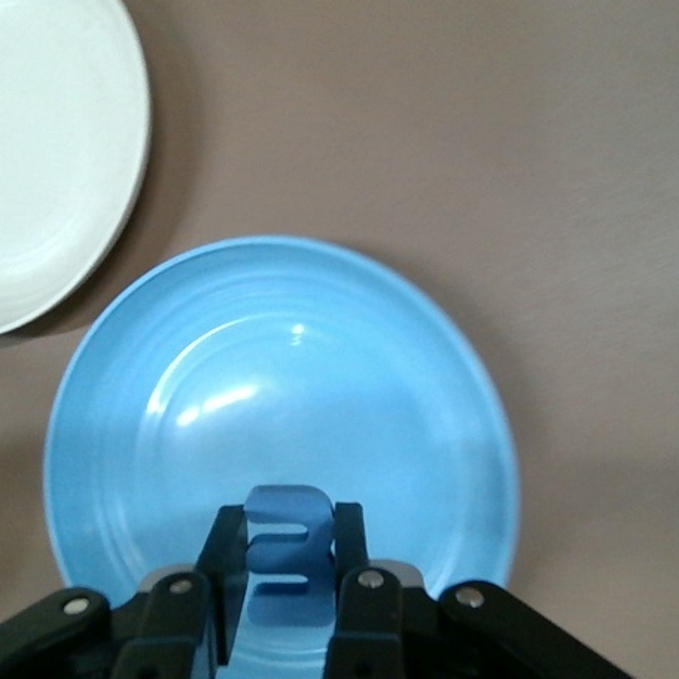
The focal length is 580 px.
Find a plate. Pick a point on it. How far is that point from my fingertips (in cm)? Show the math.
Where the fingertips would meet: pixel (290, 533), depth ≈ 16.4 cm
Plate: pixel (262, 359), depth ≈ 25.6 cm
Ahead = object depth − fingertip depth = 25.6 − 16.4 = 9.2 cm
Right of the fingertips ≈ -1.8 cm
Down from the fingertips ≈ -4.4 cm
Straight-line distance = √(ahead² + right² + down²) = √(9.2² + (-1.8)² + (-4.4)²) = 10.4 cm
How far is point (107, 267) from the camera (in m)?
0.285
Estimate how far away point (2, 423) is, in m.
0.297
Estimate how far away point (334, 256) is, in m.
0.233
